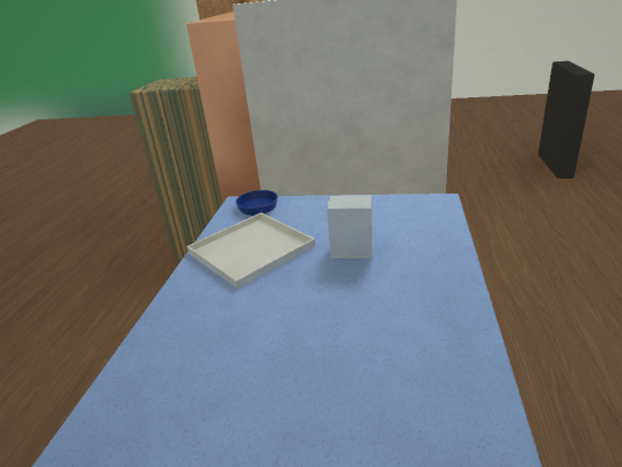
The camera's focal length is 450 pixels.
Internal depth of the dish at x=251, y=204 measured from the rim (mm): 16
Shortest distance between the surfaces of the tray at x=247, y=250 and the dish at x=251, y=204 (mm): 17
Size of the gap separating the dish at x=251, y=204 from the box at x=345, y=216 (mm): 189
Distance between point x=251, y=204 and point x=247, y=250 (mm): 192
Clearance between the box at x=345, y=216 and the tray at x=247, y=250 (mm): 32
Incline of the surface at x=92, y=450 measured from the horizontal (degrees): 0
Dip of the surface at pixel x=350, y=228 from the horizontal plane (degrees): 90
